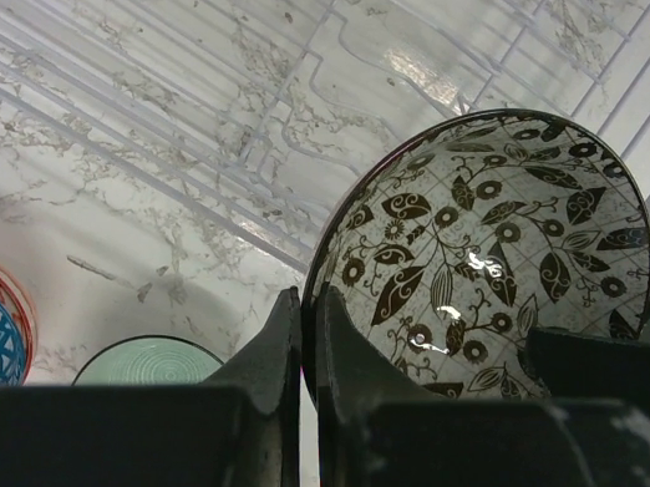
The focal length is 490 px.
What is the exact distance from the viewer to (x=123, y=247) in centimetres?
33.5

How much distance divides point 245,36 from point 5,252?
0.219 m

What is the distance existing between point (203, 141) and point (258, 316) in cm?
13.0

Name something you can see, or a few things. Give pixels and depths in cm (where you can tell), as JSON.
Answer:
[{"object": "rack wires", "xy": [287, 81]}, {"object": "bowl", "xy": [485, 245], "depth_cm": 19.1}]

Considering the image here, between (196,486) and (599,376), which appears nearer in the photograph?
(196,486)

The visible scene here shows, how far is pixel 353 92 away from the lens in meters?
0.325

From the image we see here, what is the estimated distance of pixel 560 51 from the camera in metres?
0.331

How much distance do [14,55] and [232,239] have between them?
18.1 centimetres

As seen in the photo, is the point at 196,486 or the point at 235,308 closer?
the point at 196,486

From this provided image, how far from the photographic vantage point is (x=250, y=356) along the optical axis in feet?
0.295

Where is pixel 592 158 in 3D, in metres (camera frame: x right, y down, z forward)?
(0.087, -0.028, 0.158)

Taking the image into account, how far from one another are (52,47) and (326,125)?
0.594 feet

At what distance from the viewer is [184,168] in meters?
0.327

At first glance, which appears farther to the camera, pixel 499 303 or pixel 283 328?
pixel 499 303

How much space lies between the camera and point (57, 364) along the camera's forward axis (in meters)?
0.352

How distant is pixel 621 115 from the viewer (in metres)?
0.346

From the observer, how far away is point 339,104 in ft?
1.068

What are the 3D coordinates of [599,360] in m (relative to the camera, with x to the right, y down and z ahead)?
(0.091, 0.039, 0.162)
